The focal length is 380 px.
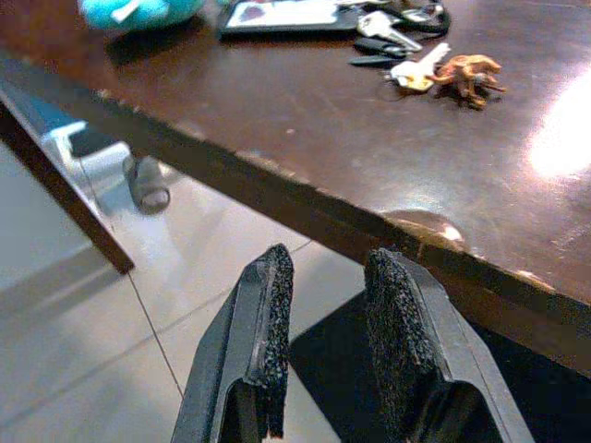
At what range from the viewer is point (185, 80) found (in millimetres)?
241

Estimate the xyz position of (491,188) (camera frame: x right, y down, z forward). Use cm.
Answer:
(8.7, -1.3, 16.4)

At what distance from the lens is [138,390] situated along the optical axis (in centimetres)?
82.4

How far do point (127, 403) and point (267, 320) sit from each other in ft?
2.957

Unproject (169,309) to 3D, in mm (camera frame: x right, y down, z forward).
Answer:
(-311, 228, 930)

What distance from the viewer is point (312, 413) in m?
0.755

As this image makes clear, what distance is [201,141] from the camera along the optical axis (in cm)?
20.4

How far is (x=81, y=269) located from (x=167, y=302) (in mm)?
253

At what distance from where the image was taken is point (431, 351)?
2.74 inches

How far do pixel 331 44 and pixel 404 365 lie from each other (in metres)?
0.236

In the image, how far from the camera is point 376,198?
0.166 meters

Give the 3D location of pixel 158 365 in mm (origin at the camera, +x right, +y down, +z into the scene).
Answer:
(-309, 336, 849)

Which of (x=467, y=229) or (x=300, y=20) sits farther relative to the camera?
(x=300, y=20)

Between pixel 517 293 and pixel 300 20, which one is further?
pixel 300 20

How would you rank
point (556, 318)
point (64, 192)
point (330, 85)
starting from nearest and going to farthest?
point (556, 318), point (330, 85), point (64, 192)

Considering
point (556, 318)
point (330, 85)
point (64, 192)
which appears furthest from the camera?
point (64, 192)

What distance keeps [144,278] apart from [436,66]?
0.941 metres

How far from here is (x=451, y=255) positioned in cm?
14.9

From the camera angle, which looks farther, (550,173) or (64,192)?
(64,192)

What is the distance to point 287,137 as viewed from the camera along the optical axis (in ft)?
0.652

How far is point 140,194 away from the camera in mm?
1120

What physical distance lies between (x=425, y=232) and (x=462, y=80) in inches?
4.21
